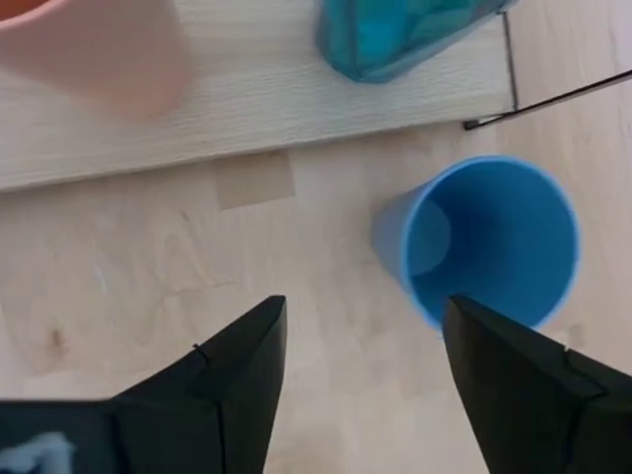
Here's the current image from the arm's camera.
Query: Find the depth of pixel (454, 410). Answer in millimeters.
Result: 295 millimeters.
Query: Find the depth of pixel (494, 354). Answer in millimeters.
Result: 78 millimeters.
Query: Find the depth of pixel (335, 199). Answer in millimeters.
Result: 276 millimeters.
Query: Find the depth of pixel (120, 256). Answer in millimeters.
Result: 263 millimeters.
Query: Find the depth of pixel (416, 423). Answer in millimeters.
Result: 292 millimeters.
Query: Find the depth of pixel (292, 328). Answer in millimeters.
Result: 279 millimeters.
